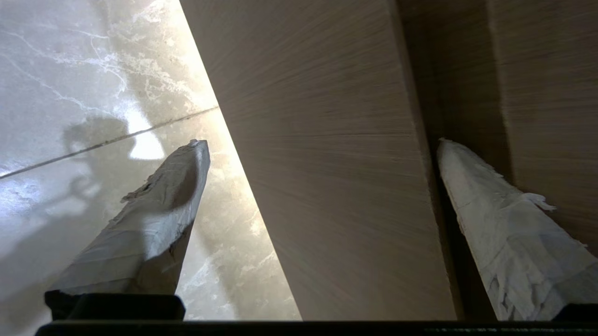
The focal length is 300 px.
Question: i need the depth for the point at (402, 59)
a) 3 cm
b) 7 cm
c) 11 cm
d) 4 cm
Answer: c)

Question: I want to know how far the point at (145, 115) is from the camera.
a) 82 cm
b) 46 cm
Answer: b)

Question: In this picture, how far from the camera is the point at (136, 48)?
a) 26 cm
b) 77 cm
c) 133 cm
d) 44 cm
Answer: d)

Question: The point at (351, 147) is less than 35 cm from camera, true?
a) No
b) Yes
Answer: b)

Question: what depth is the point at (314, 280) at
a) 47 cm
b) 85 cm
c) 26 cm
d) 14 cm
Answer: c)

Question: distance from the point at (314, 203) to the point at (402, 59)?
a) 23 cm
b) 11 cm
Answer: b)

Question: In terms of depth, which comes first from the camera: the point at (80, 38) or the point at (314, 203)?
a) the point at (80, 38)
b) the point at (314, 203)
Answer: b)

